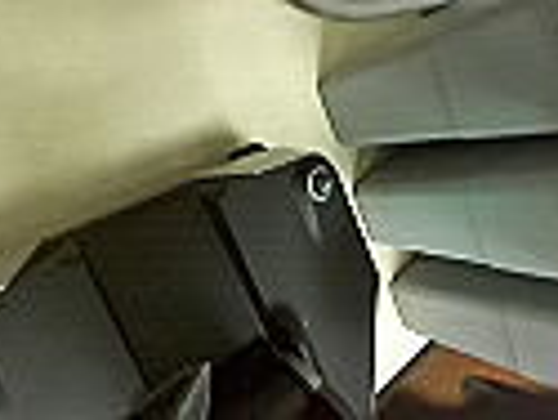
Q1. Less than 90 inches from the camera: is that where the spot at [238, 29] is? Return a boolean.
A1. true

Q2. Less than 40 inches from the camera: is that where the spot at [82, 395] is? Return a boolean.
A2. true

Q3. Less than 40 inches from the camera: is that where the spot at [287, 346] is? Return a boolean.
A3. true

